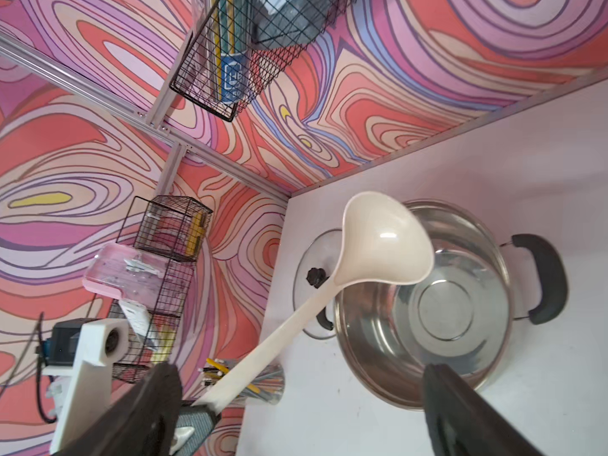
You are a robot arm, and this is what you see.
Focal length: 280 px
The distance between the lens and the spot at pixel (358, 359) is 0.43 m.
The spot at pixel (523, 80) sits 0.45 m from the camera.
The scene depth at the spot at pixel (327, 110) is 0.62 m.
Straight-line distance, the spot at pixel (327, 110) to the spot at pixel (523, 80): 0.35 m.
The distance between the lens and the spot at pixel (27, 430) is 0.54 m.
